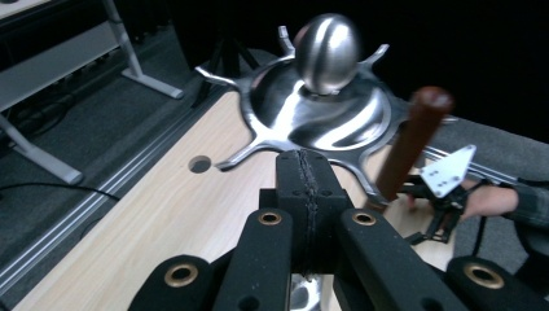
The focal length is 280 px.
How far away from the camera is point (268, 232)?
67 millimetres

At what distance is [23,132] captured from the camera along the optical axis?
1562 mm

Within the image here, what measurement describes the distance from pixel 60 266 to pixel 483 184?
0.724 meters

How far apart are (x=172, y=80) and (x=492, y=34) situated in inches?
68.65

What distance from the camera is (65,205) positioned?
128.2cm

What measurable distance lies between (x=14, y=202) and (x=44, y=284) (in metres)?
1.164

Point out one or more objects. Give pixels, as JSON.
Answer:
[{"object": "ball knob", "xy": [328, 43]}]

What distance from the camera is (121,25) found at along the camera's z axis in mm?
1593

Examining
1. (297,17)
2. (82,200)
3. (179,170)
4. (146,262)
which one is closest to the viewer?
(146,262)

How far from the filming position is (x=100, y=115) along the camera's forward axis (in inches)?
65.31

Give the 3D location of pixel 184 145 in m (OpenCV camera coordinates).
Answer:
(-0.208, -0.023, 0.647)

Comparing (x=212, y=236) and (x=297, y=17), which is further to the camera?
(x=297, y=17)

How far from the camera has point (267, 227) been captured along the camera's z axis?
6.9cm

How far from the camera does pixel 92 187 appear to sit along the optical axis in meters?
1.346

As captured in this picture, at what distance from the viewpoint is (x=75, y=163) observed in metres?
1.431

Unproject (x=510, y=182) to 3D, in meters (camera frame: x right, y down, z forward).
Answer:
(1.179, 0.131, 1.392)

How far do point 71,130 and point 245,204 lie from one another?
1520 millimetres

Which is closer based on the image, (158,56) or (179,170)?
(179,170)
